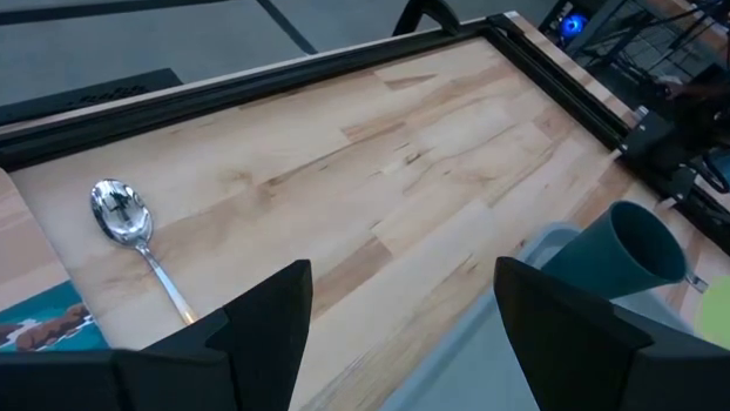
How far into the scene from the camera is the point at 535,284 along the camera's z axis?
85mm

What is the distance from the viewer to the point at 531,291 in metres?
0.09

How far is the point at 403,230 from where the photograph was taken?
1.259 ft

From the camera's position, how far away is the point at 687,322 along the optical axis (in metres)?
0.45

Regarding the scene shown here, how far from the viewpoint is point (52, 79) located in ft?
4.36

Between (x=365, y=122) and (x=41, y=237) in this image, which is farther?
(x=365, y=122)

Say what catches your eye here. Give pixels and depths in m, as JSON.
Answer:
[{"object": "picture booklet", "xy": [38, 321], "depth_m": 0.238}, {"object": "spoon", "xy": [129, 229], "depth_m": 0.279}]

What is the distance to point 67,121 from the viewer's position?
0.31 m

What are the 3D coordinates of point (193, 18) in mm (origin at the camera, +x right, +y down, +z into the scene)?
(-792, -863, 1754)

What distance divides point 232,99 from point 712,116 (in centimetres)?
62.8

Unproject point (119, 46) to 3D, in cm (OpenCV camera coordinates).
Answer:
(-97.6, -63.2, 151.1)

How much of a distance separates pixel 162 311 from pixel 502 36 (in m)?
0.68

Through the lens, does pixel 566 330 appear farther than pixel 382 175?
No

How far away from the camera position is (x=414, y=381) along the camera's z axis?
295mm

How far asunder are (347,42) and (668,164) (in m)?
1.76

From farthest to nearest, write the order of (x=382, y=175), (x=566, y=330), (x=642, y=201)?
(x=642, y=201), (x=382, y=175), (x=566, y=330)

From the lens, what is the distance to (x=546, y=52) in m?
0.72

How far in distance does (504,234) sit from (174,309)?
0.34m
